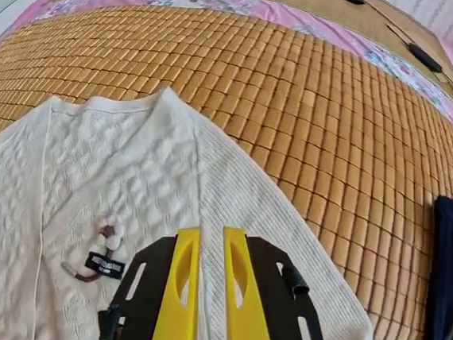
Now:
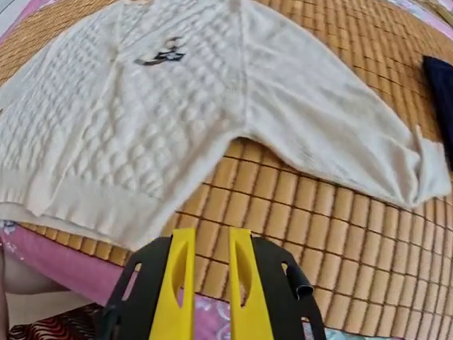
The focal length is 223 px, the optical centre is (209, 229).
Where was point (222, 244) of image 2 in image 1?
out of view
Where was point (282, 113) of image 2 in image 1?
hidden
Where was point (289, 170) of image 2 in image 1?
out of view
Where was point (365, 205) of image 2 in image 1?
out of view
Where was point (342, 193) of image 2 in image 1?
out of view
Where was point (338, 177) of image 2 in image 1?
out of view
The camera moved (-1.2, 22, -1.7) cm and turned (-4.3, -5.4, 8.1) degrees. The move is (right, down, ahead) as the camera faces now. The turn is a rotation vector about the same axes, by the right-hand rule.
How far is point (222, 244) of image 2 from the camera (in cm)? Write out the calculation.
Match in image 1: out of view, so can't triangulate
Depth by eye ≈ 26.9 cm
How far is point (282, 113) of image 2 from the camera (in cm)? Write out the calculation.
Match in image 1: hidden, so can't triangulate
Depth by eye ≈ 27.5 cm
